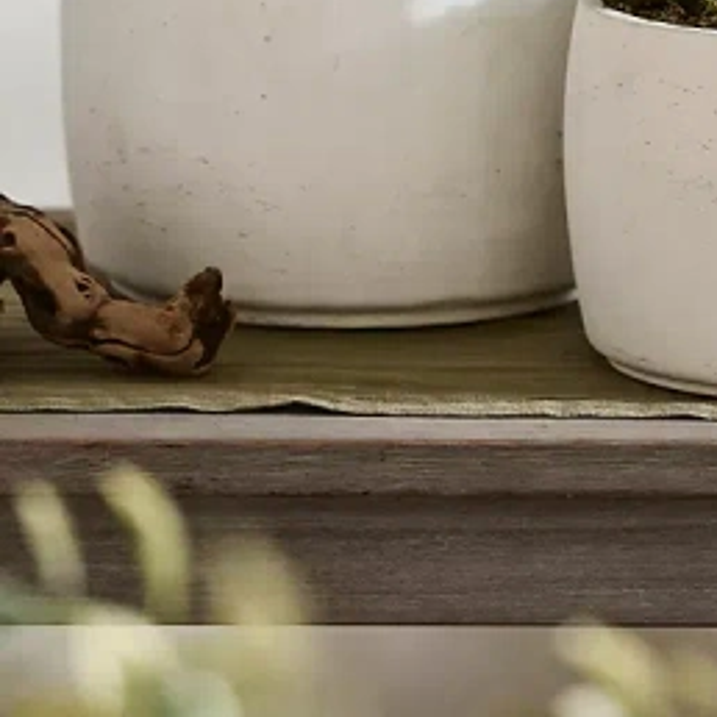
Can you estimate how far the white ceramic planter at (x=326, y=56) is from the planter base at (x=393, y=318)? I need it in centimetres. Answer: 15.0 centimetres
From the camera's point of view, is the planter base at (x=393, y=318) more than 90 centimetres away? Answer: Yes
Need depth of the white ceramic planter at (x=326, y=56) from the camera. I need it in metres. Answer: 1.823 metres
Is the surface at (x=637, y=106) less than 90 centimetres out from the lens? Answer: No
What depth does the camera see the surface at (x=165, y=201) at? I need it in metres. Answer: 1.854 metres
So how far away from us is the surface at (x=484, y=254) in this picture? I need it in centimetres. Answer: 186.1 centimetres
